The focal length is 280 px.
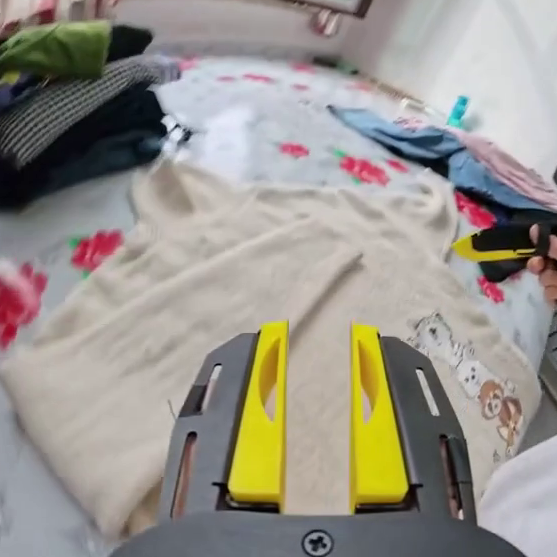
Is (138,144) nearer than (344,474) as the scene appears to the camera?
No

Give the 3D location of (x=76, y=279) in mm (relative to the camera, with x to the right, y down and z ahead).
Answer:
(-393, -13, 479)

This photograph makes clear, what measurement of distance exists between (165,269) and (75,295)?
0.596 feet

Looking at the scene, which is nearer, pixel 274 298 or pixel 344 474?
pixel 344 474

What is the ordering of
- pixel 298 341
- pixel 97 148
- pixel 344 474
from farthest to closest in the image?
pixel 97 148 > pixel 298 341 > pixel 344 474

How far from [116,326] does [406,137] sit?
138.6cm

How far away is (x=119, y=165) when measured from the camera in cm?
67.0

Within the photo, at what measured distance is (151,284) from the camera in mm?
476

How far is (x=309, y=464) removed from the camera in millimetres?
332

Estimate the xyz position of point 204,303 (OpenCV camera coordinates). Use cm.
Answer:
(-12.4, 3.9, 46.6)

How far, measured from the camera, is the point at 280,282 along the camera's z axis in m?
0.52

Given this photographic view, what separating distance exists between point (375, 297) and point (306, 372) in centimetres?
22.5

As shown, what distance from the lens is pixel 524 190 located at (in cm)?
106.8

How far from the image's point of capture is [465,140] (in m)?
1.14

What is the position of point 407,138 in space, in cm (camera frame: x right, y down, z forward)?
(58.8, -70.0, 119.5)

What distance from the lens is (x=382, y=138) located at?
3.910 ft

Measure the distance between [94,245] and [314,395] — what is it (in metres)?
0.53

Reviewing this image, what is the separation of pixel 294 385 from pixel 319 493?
0.16 metres

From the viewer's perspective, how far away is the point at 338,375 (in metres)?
0.42

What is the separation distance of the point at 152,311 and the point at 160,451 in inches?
8.68

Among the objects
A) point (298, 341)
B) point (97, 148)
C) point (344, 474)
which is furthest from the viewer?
point (97, 148)

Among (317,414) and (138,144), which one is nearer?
(317,414)

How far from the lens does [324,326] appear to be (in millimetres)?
480
